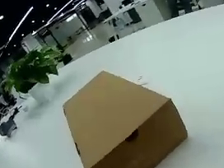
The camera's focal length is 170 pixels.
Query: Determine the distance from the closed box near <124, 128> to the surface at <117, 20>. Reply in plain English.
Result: A string stretched from the closed box near <124, 128> to the surface at <117, 20> would measure 5436 mm.
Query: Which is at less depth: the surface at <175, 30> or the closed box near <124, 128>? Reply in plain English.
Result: Of the closed box near <124, 128> and the surface at <175, 30>, the one nearer the lens is the closed box near <124, 128>.
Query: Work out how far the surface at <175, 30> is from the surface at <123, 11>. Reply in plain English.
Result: From the surface at <175, 30> to the surface at <123, 11> it is 3032 mm.
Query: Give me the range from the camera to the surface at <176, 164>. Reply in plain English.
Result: The range from the camera to the surface at <176, 164> is 240 mm.
